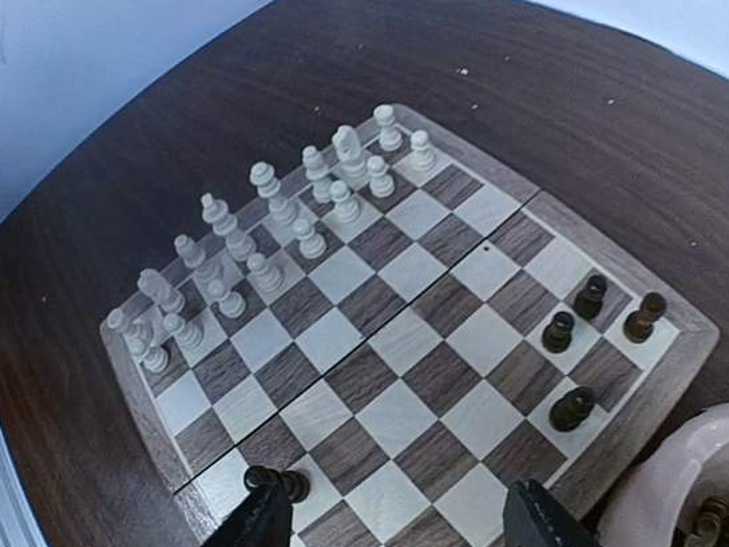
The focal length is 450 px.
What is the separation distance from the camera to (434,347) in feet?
0.77

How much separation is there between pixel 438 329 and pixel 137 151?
15.11 inches

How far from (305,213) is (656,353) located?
232 mm

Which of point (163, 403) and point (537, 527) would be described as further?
point (163, 403)

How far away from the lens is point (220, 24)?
584 mm

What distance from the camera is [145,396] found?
0.833 feet

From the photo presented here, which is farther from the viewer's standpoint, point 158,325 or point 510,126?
point 510,126

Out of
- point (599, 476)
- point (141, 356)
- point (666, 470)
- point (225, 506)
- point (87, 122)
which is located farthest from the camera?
point (87, 122)

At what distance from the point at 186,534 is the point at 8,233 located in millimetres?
433

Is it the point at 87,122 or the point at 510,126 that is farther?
the point at 87,122

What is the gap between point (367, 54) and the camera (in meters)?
0.44

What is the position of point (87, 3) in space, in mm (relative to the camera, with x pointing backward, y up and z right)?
(-437, 342, -362)

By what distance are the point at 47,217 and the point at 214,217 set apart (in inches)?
12.55

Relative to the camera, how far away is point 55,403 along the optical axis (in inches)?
11.61

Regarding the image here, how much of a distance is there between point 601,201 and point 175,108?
1.453 feet

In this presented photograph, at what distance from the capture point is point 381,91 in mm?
395

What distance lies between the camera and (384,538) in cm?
18.9

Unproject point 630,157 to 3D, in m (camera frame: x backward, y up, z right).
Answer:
(-0.301, 0.090, 0.205)

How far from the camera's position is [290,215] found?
11.64 inches

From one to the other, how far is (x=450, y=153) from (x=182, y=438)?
0.25 meters

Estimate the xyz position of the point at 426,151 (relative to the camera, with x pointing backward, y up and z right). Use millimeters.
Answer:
(-290, 80, 40)

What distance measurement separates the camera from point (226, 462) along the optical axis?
0.731ft

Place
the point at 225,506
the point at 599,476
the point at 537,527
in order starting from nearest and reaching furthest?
the point at 537,527, the point at 599,476, the point at 225,506
